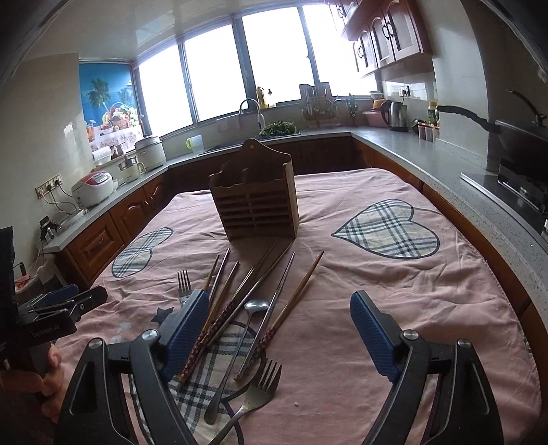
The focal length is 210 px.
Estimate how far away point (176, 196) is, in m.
0.751
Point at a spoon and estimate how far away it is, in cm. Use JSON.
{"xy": [253, 306], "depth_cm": 26.2}
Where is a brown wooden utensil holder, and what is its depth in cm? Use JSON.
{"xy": [253, 193], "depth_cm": 35.8}
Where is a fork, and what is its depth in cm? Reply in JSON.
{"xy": [261, 390], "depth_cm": 17.0}
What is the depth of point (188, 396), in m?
0.164
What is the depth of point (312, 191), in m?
0.560
